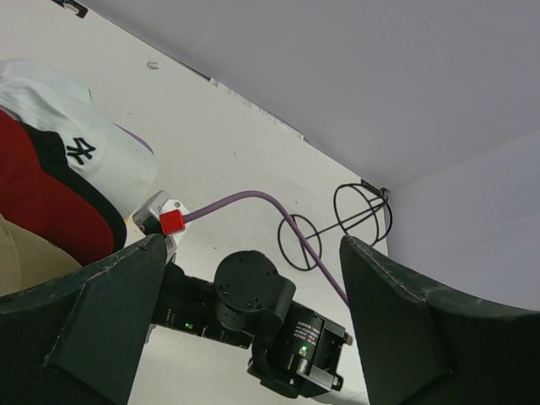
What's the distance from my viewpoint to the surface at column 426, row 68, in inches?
30.1 in
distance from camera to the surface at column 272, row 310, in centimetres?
27.2 cm
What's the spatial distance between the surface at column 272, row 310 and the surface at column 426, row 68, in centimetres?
74.0 cm
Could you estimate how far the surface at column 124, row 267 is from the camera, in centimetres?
10.7 cm
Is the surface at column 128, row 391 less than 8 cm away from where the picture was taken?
no
